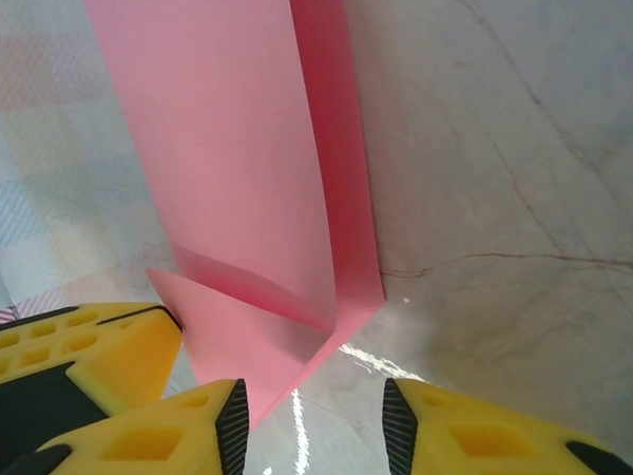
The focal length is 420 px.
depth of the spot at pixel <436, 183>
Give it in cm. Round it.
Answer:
The camera is 8 cm from the spot at pixel <436, 183>.
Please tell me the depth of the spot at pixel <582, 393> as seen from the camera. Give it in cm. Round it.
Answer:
Roughly 7 cm.
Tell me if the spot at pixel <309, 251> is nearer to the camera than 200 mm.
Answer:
Yes
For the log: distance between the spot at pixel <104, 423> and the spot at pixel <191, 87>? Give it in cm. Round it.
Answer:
Roughly 8 cm.
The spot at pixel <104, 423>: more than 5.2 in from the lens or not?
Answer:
No
